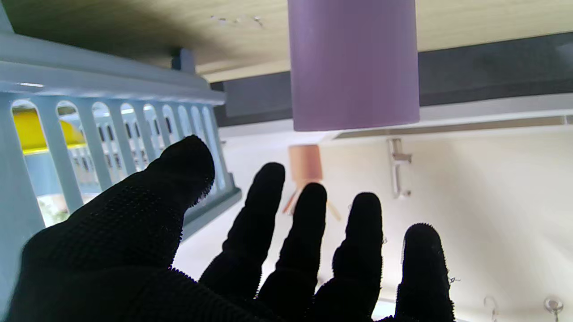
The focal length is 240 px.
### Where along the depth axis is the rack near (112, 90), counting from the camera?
approximately 16.8 centimeters

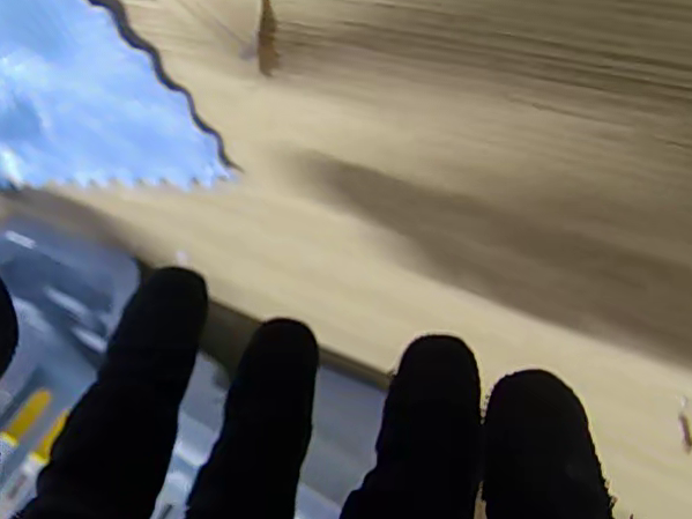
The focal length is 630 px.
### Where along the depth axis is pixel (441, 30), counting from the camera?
approximately 12.0 centimeters

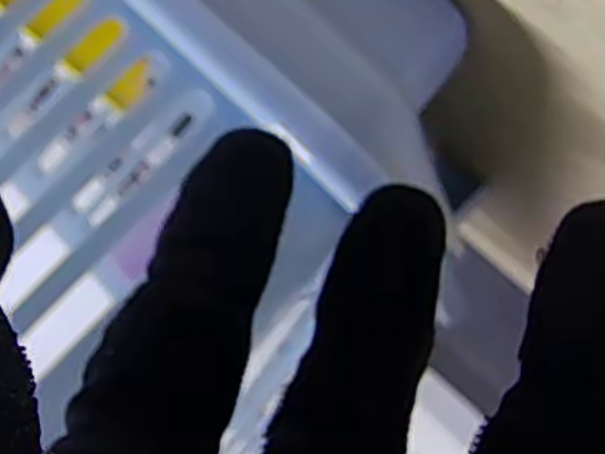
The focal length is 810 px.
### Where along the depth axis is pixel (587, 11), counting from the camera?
approximately 19.0 centimeters

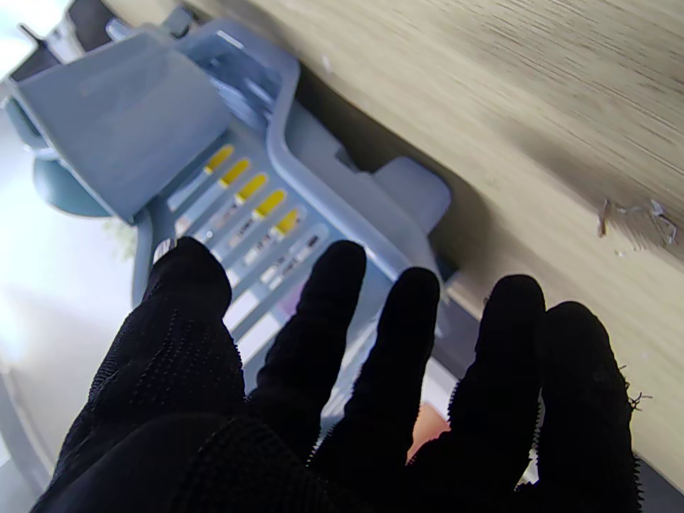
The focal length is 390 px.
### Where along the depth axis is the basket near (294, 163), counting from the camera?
approximately 24.5 centimeters

